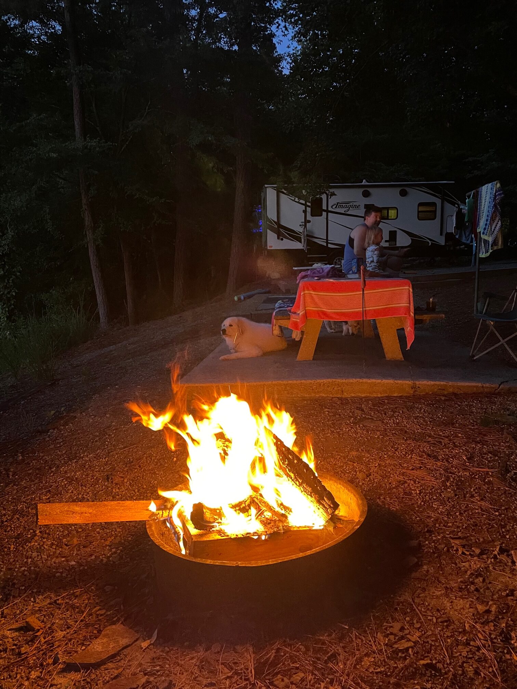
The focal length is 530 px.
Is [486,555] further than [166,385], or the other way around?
[166,385]

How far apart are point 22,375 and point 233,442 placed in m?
5.82

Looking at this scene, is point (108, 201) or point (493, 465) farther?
point (108, 201)

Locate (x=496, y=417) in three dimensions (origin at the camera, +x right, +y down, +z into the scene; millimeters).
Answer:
(1757, 540, 3918)

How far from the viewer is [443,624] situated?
198cm

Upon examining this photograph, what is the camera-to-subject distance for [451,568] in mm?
2318

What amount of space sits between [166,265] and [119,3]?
10664mm

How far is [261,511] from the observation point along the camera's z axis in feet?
8.48

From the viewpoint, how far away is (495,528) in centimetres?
262

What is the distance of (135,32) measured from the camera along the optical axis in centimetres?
1403

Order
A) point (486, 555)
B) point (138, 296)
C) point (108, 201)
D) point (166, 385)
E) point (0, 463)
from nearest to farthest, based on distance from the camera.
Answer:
point (486, 555)
point (0, 463)
point (166, 385)
point (108, 201)
point (138, 296)

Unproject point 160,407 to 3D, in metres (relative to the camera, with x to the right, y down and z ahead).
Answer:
(-0.88, 0.56, 4.73)

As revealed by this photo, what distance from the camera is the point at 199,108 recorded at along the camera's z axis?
658 inches

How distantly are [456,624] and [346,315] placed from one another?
349 cm

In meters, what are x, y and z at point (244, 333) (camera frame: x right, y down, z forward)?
(-0.15, -0.12, 5.73)

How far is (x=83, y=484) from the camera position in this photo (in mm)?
3451

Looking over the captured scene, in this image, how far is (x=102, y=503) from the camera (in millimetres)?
2648

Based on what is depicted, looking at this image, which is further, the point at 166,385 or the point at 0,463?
the point at 166,385

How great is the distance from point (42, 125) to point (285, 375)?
1252 cm

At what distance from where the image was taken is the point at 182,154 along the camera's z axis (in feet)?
56.4

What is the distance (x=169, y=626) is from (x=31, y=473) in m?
2.09

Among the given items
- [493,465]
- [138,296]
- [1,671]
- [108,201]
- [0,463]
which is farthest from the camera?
[138,296]

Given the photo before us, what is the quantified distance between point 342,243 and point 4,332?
393 inches
